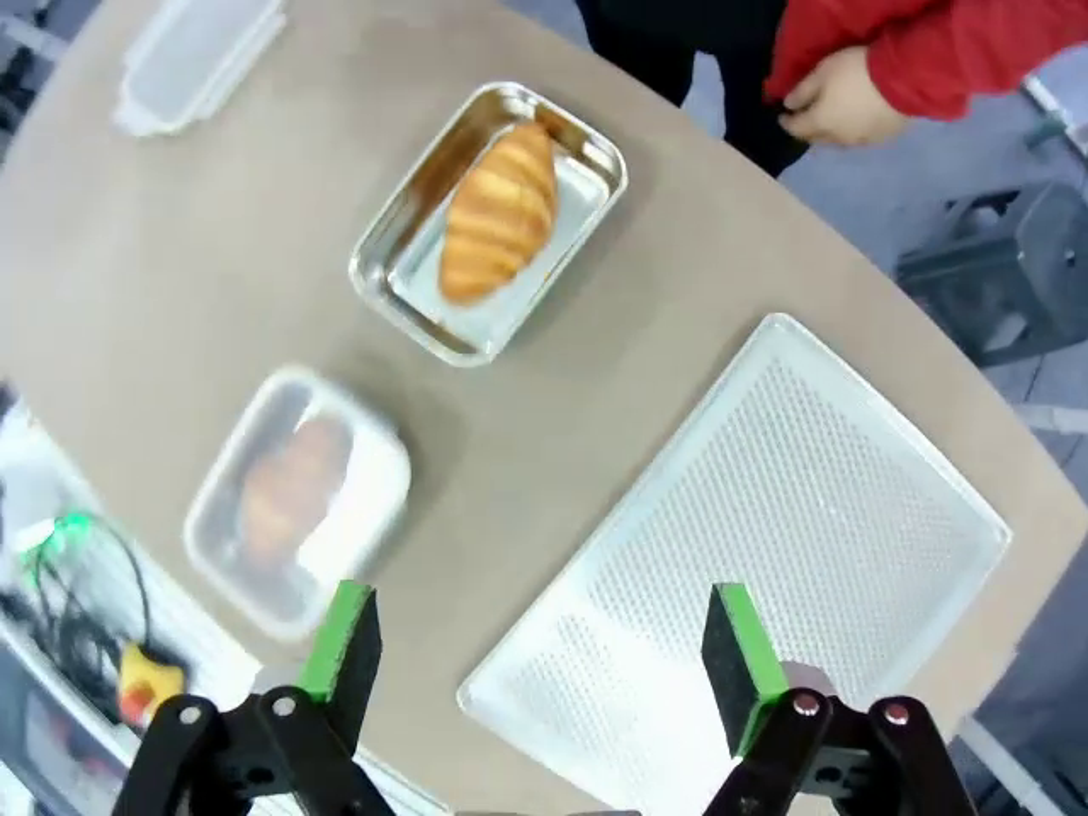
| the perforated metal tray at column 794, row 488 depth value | 44.5 centimetres |
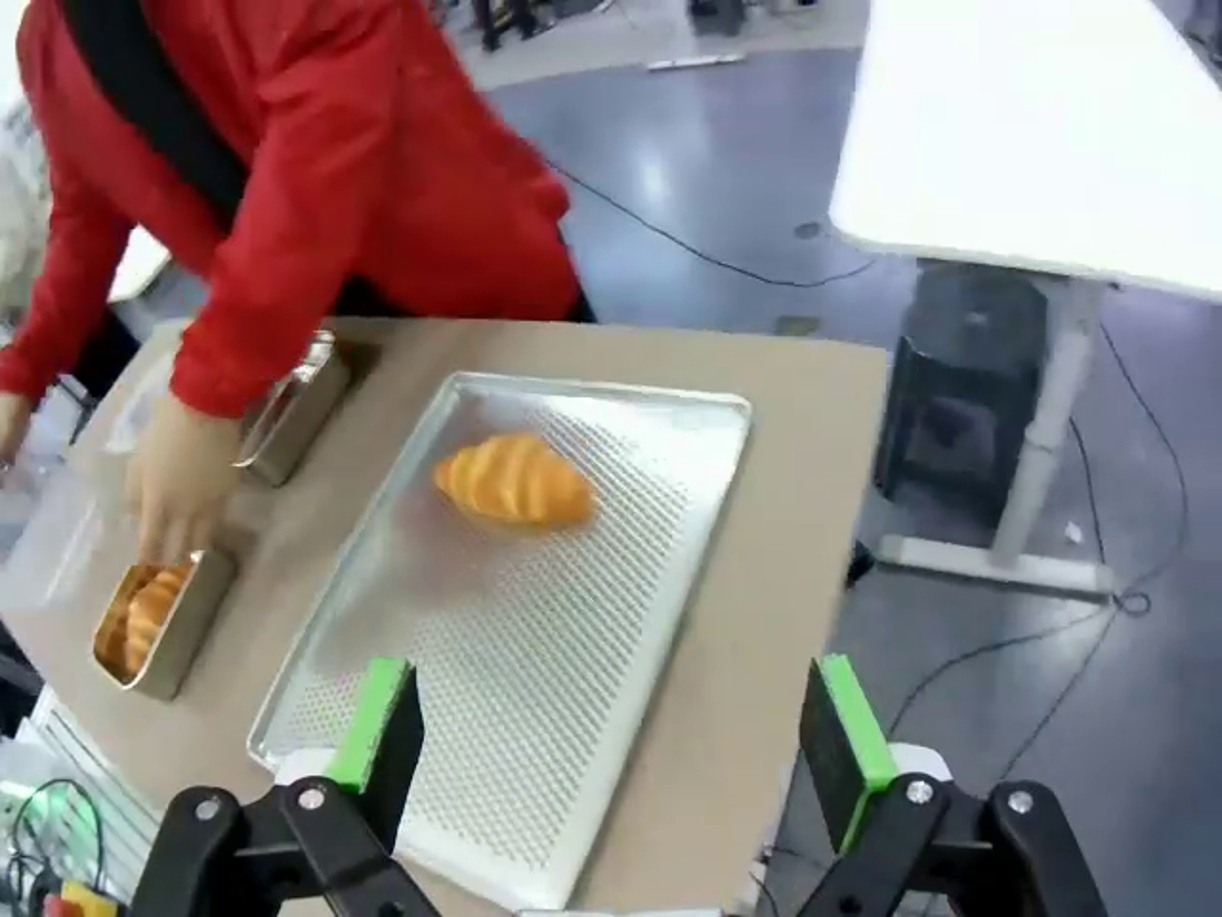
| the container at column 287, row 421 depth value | 65.0 centimetres |
